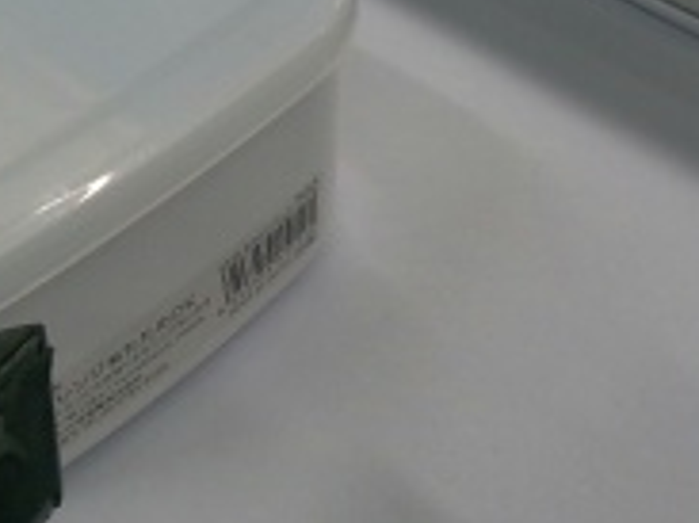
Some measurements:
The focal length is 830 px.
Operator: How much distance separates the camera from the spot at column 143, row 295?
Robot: 5.4 inches
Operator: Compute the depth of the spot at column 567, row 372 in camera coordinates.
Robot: 6.5 inches
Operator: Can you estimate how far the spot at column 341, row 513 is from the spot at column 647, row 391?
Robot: 2.6 inches
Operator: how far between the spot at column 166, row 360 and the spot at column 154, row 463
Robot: 0.8 inches
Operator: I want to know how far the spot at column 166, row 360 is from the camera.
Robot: 6.1 inches
